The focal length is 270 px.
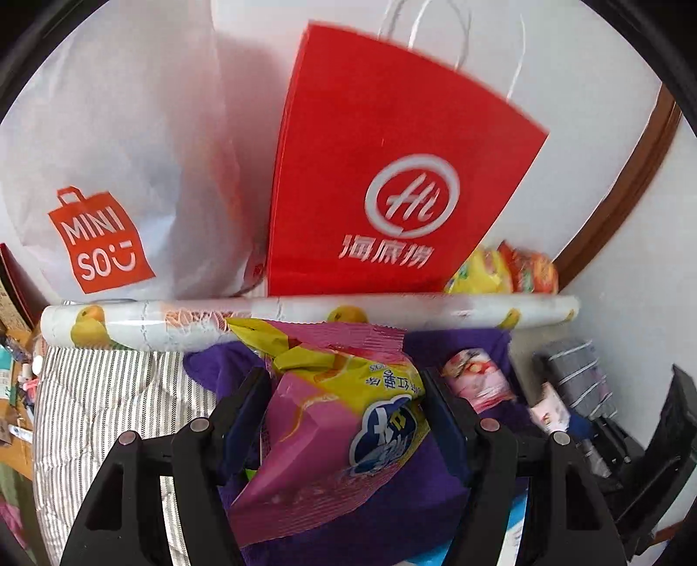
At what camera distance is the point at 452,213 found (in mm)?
224

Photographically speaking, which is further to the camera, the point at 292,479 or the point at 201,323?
the point at 201,323

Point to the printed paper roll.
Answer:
[305,316]

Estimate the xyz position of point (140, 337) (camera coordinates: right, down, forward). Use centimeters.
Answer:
(-17.6, 3.0, 18.1)

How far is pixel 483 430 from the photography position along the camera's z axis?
0.067 meters

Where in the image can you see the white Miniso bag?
(118,174)

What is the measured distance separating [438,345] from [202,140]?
11.50 inches

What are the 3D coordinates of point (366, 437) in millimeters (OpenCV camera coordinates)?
(7, 43, 78)

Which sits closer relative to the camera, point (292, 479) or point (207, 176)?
point (292, 479)

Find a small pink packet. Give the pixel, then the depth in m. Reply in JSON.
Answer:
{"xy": [477, 379], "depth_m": 0.239}

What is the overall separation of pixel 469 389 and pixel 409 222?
174mm

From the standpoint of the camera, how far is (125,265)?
15.7cm

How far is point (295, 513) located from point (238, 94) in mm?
308

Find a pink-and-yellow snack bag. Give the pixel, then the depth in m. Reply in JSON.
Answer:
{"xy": [331, 427], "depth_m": 0.072}

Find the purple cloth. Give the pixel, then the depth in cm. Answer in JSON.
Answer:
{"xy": [392, 514], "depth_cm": 17.8}

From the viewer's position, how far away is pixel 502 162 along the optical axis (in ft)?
0.597

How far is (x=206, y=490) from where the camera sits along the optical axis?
0.046 metres

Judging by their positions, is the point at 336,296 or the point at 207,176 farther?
the point at 336,296

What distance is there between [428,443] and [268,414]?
20.2 centimetres

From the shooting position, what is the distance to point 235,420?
75 mm

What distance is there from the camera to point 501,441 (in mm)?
62

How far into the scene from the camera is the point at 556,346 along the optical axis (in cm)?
34.3
